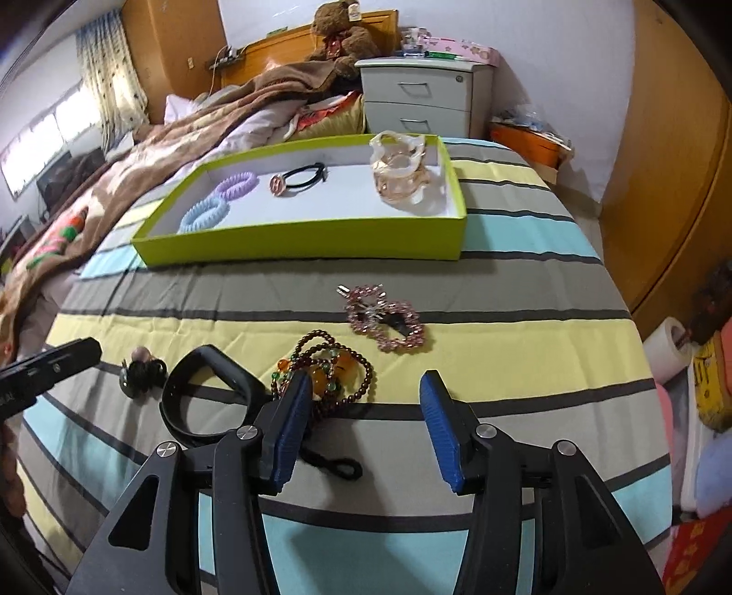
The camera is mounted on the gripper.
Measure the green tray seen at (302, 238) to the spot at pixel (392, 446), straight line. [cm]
12.8 cm
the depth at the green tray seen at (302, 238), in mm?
169 mm
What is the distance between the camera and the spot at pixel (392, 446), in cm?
11.1 cm
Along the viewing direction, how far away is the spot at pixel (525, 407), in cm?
11.2 cm
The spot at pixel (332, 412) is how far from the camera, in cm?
12.3 cm
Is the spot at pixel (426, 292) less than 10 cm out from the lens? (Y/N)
N
